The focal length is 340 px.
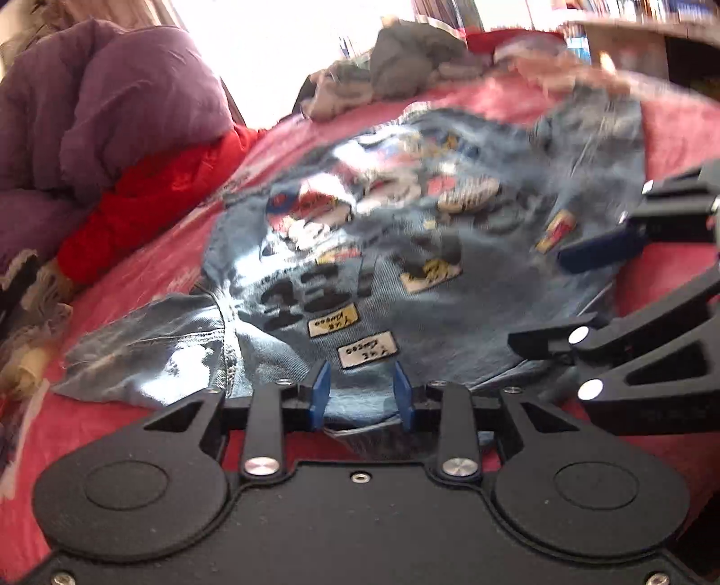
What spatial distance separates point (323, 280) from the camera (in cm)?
22.4

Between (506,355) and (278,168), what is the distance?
0.46m

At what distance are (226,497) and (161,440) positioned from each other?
2.4 cm

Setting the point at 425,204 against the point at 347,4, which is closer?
the point at 425,204

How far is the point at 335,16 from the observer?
2562mm

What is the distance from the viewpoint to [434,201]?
0.819 feet

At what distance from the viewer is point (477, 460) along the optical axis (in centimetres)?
6.1

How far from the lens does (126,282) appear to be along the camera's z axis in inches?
16.20

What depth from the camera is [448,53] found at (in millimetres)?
646

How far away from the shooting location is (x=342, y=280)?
21.8cm

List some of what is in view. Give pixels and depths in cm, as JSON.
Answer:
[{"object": "denim jacket", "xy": [405, 270], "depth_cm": 20.7}, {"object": "red bedspread", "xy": [135, 279], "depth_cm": 39.9}]

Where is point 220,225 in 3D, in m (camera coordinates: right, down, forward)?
(-0.177, -0.082, 0.387)

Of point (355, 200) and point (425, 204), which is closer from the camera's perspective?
point (425, 204)

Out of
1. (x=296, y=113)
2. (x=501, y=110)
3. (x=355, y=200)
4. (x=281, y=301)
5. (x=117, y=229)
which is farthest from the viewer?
(x=296, y=113)

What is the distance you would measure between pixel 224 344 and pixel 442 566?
0.685 feet

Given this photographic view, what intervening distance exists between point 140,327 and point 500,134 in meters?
0.42

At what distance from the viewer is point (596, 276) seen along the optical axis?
0.520 ft

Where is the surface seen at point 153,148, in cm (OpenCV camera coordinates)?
(-41.8, -28.6, 53.5)
